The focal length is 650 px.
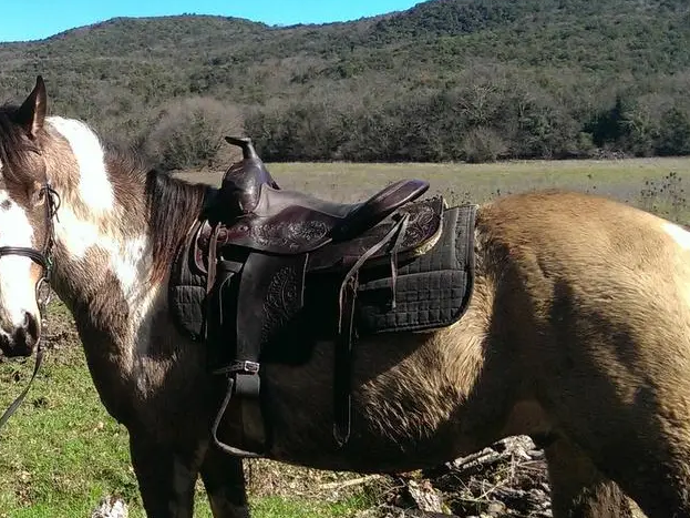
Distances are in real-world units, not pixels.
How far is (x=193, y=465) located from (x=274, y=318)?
0.77m

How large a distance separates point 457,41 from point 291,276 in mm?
76087

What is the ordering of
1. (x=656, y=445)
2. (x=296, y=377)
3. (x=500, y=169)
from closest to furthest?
(x=656, y=445) < (x=296, y=377) < (x=500, y=169)

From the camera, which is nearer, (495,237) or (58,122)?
(495,237)

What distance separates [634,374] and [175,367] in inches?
64.6

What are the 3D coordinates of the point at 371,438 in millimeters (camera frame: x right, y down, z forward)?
(95, 643, 2313)

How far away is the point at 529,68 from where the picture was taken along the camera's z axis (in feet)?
163

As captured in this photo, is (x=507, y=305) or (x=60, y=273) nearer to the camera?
(x=507, y=305)

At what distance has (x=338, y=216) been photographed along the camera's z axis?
2529 millimetres

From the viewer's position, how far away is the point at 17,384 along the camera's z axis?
6.91 meters

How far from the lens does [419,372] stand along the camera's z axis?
7.29 ft

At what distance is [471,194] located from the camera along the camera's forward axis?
15565mm

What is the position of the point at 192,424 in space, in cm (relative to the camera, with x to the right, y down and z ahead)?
(-61, 65, 256)

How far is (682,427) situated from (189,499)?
74.2 inches

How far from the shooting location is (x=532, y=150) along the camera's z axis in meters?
30.4

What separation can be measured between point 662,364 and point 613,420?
9.1 inches

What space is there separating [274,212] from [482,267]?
89 centimetres

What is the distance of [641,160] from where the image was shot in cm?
2625

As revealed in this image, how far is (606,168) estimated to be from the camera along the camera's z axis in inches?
902

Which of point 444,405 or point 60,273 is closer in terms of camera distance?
point 444,405

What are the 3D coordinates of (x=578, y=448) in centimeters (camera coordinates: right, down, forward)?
(81, 66, 225)

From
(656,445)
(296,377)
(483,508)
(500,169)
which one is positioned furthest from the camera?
(500,169)

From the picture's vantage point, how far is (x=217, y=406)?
99.0 inches
